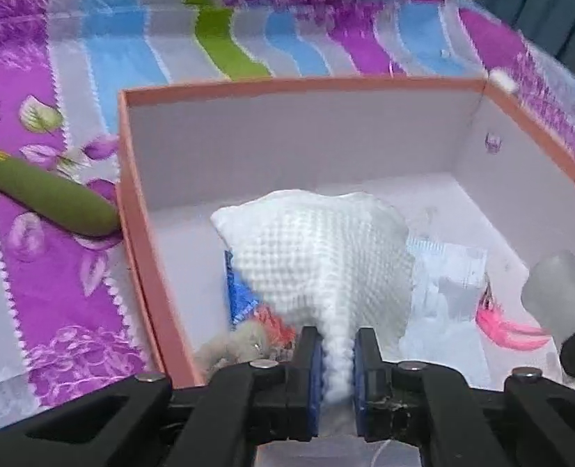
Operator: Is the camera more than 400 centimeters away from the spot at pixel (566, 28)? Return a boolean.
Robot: False
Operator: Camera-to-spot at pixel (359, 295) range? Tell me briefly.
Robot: 16.7 centimeters from the camera.
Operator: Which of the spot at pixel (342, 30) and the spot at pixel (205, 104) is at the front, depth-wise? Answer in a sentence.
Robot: Pretty sure it's the spot at pixel (205, 104).
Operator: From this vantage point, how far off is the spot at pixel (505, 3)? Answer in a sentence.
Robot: I'd estimate 217.9 centimeters.
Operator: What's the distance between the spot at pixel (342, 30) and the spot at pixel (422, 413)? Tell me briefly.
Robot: Around 68.6 centimeters, point to point.
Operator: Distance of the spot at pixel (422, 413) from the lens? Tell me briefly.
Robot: Depth: 9.4 centimeters.
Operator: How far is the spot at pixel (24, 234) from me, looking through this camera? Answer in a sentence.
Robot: That's 37.9 centimeters.
